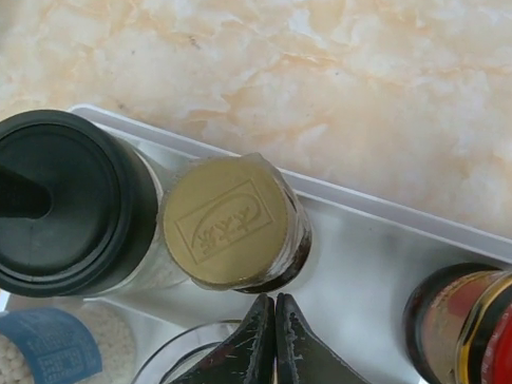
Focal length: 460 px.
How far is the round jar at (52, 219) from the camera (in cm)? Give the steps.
Physical span ~ 6.0 cm
Opposite edges: (39, 111), (61, 294)
Apparent span = sqrt((61 - 39)**2 + (294 - 111)**2) = 184 px
Distance from the camera = focal length * physical span / apparent span = 460 * 6.0 / 184 = 15.0 cm
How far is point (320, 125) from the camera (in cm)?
25.8
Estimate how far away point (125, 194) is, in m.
0.147
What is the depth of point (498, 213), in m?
0.248
